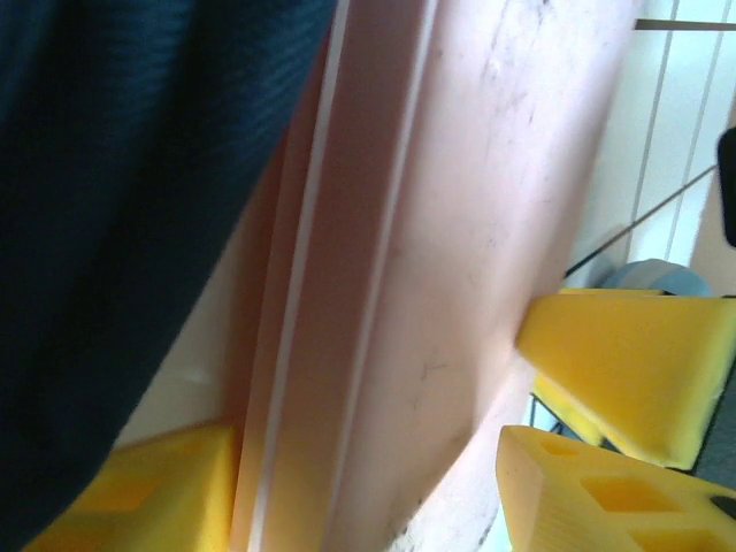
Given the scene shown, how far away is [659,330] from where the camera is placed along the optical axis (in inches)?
3.37

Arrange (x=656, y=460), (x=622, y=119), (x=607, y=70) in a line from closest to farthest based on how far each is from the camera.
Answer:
(x=656, y=460) → (x=607, y=70) → (x=622, y=119)

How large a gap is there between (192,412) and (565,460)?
0.063m

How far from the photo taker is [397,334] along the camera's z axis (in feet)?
0.232

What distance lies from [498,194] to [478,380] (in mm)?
40

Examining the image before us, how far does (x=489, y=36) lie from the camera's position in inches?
2.53

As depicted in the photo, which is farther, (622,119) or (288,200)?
(622,119)

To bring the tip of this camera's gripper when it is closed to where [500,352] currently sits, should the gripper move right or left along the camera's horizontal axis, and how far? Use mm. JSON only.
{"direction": "right", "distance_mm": 29}

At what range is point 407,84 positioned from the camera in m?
0.058

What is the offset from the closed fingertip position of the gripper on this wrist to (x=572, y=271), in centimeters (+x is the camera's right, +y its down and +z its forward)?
(9.3, -3.7, 11.4)

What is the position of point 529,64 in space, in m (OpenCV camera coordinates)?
(0.027, -0.035, 0.074)

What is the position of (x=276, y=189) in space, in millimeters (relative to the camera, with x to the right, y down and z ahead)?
(-14, -14, 72)

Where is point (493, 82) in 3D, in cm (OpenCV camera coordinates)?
(1.9, -3.0, 6.9)

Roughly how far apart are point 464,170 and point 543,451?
0.049 m

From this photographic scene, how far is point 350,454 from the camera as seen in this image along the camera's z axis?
7.2 cm

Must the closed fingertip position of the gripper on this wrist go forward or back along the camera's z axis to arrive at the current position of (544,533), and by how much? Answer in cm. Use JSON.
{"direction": "back", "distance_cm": 2.3}

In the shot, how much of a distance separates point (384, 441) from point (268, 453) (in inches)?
0.78

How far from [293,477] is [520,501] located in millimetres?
41

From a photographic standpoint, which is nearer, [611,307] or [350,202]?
[350,202]

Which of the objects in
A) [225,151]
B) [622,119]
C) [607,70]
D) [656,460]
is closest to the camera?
[225,151]

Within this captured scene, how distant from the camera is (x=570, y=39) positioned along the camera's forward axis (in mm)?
83

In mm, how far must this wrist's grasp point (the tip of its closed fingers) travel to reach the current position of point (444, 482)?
21

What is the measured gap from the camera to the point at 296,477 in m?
0.076

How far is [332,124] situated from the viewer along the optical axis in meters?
0.063

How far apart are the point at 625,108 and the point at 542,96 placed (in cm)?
15.3

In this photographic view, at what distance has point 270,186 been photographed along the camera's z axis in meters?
0.072
